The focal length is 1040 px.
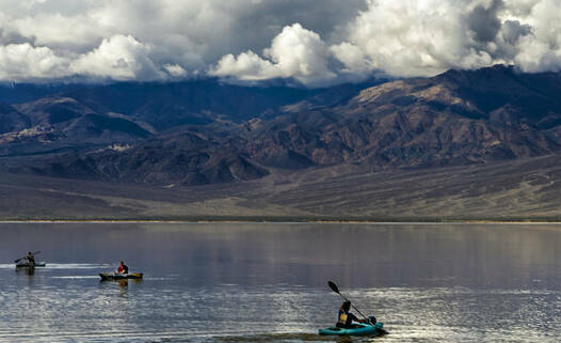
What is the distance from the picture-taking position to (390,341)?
46843 mm

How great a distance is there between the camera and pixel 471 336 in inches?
1898

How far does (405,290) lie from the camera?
73.0 meters

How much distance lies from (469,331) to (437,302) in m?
14.1

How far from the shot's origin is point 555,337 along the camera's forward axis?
47.9 m

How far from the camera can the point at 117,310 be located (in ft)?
200

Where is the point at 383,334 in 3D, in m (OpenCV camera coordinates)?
(4.81, 7.66, 48.44)

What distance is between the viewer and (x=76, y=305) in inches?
2554

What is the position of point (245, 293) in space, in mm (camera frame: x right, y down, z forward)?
(-2322, 8262, 70973)

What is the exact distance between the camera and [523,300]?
214 ft

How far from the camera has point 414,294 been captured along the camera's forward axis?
69.7m

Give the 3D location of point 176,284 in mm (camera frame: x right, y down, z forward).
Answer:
(-7707, 8487, 78794)

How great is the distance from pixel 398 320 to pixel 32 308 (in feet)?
71.9

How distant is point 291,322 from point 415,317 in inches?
274

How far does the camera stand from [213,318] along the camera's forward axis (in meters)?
55.3
